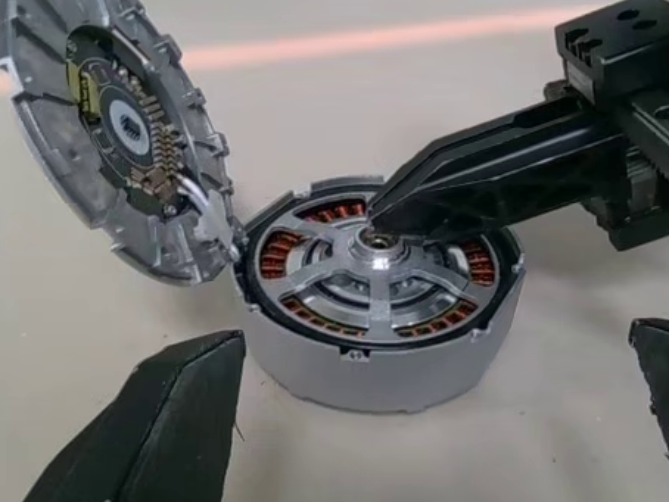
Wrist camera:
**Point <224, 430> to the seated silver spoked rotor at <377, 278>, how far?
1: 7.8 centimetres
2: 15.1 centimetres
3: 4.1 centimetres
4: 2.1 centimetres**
1

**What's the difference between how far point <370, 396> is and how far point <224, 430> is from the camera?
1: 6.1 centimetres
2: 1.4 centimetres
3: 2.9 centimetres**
1

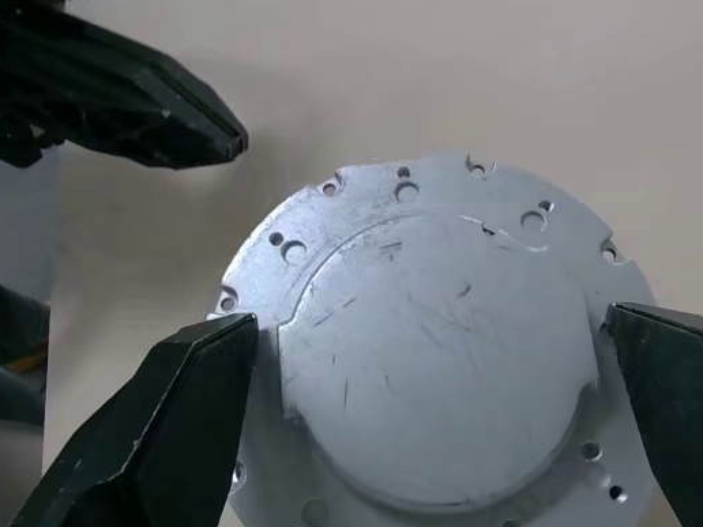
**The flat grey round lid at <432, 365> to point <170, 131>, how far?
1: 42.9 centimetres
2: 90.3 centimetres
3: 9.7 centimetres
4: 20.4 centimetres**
3

